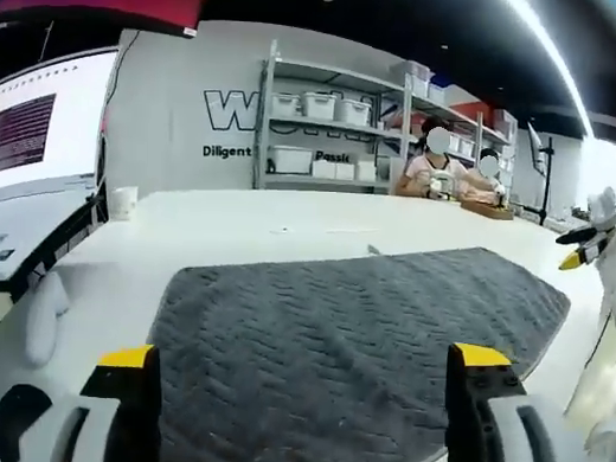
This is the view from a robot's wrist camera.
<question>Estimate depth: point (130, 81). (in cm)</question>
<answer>About 179.5 cm</answer>
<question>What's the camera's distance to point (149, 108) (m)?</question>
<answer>About 2.024 m</answer>
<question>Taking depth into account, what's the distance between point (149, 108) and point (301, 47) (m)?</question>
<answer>About 1.848 m</answer>
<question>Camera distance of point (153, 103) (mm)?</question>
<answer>About 2026 mm</answer>
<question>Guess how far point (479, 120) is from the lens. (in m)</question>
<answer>About 2.803 m</answer>
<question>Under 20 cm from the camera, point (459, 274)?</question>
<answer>No</answer>
